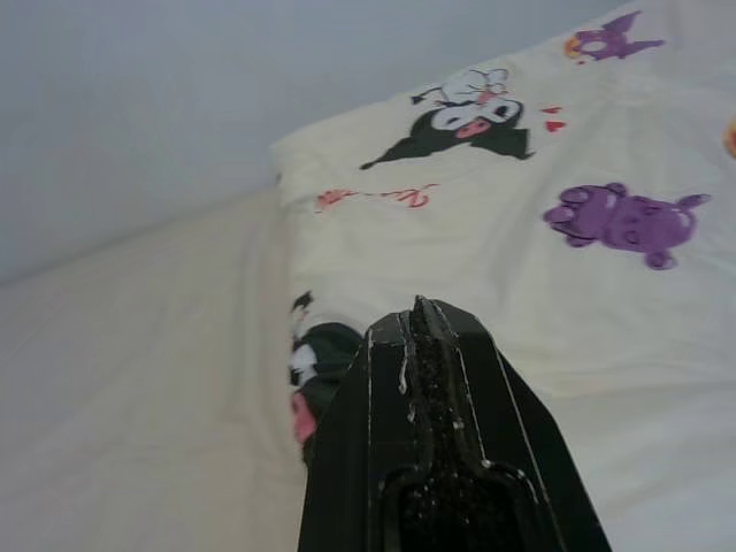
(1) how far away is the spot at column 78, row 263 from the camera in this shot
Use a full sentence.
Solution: Along the camera's viewing axis, the spot at column 78, row 263 is 32.1 in out.
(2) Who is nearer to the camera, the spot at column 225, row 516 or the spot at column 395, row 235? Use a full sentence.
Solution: From the camera's viewpoint, the closer of the spot at column 225, row 516 and the spot at column 395, row 235 is the spot at column 225, row 516.
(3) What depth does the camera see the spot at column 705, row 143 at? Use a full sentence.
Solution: The z-distance from the camera to the spot at column 705, row 143 is 15.7 in.
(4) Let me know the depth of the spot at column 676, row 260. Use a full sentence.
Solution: The estimated depth of the spot at column 676, row 260 from the camera is 12.1 in.
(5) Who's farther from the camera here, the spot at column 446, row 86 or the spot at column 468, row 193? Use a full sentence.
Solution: When the spot at column 446, row 86 and the spot at column 468, row 193 are compared by camera distance, the farther is the spot at column 446, row 86.
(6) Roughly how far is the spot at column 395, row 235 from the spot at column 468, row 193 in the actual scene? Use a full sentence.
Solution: The Euclidean distance from the spot at column 395, row 235 to the spot at column 468, row 193 measures 3.4 in.
